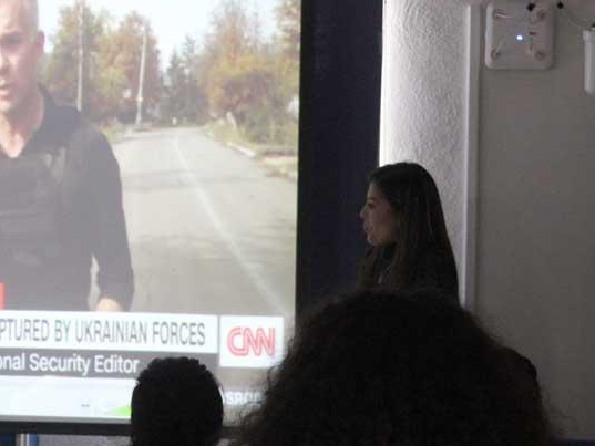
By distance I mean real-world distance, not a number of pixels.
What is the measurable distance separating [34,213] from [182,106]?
566 mm

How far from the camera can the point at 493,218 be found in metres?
4.36

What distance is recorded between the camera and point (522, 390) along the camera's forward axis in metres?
1.47

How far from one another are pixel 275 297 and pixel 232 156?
0.46m

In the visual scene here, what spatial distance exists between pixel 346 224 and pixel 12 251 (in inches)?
40.9

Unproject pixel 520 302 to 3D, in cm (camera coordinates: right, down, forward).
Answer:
(68, 24, 435)

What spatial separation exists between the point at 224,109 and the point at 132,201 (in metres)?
0.41

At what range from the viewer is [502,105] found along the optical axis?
14.3 ft

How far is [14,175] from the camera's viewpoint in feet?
14.4

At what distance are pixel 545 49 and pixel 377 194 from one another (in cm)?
101

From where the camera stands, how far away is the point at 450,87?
14.4ft

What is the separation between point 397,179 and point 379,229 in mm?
135

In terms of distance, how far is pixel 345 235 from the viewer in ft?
14.5

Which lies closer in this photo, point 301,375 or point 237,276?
point 301,375

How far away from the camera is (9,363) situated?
4.36 meters

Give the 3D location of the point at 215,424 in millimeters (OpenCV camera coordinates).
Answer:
(-165, 405, 2837)

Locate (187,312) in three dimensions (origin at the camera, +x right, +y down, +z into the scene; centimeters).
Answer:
(-34, 28, 438)

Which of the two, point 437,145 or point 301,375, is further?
point 437,145

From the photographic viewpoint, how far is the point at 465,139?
4.36 meters

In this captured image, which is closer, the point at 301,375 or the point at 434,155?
the point at 301,375

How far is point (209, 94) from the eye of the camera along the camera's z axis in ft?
14.5
